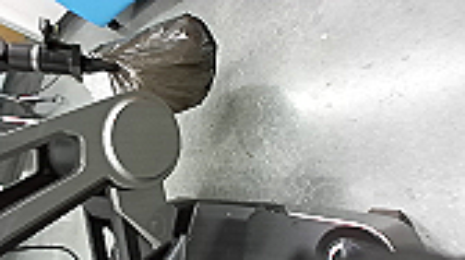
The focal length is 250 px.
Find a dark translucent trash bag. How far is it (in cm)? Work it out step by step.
Pixel: (164, 59)
Opposite edges: (115, 89), (215, 49)
Size in the image = sqrt((215 - 115)**2 + (89 - 49)**2) = 108 px
True size ~ 27.5 cm
Depth = focal length * true size / size in the image = 250 * 27.5 / 108 = 63.7 cm
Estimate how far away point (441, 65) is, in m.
0.569
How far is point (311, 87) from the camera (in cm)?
74.4
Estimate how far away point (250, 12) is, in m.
1.002
